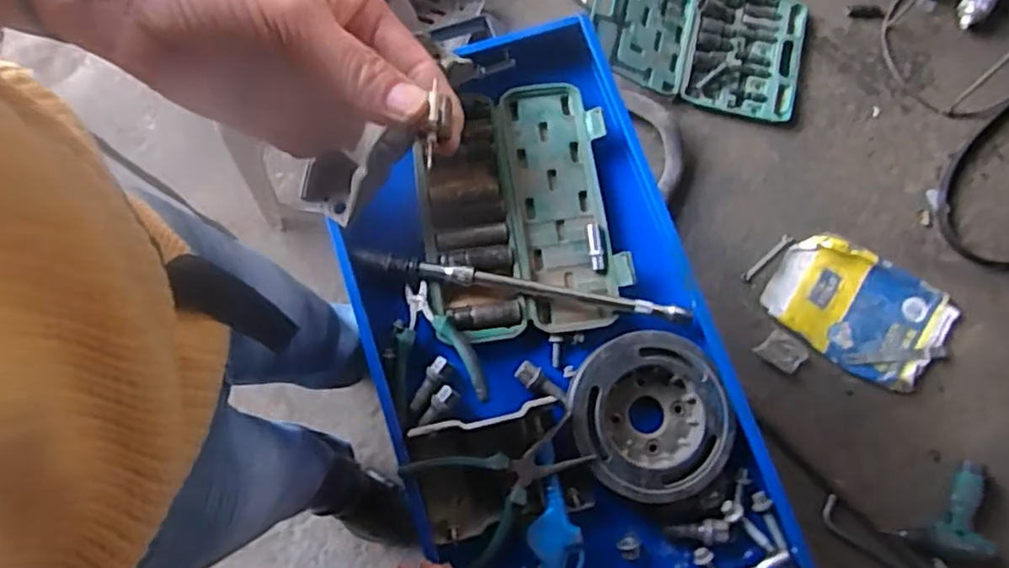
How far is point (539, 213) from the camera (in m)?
0.717
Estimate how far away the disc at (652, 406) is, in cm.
67.4
